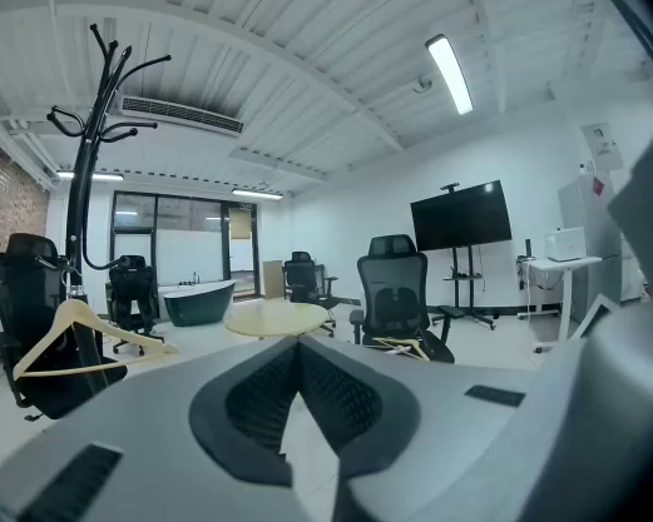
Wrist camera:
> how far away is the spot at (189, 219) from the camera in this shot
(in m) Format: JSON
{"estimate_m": 4.38}
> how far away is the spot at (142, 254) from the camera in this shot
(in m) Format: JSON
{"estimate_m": 3.49}
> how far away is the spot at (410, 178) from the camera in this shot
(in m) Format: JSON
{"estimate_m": 3.51}
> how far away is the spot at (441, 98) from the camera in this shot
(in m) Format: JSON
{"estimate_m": 2.13}
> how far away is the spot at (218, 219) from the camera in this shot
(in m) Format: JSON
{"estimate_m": 5.03}
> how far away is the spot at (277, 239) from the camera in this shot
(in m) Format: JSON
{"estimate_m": 6.13}
